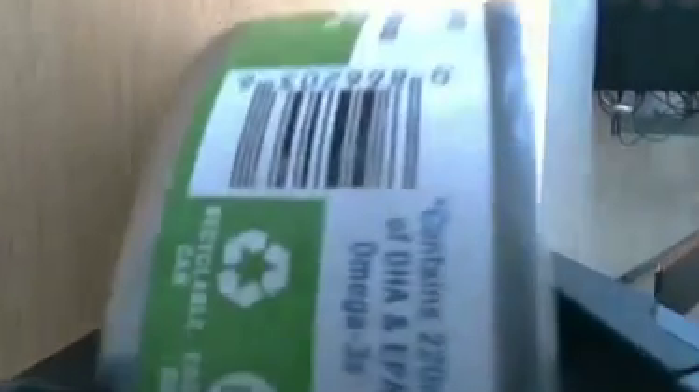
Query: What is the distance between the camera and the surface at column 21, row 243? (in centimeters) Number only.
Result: 8.5
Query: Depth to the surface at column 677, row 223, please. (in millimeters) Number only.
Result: 3533
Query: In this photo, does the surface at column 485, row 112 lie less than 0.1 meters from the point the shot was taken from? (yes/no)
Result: Yes
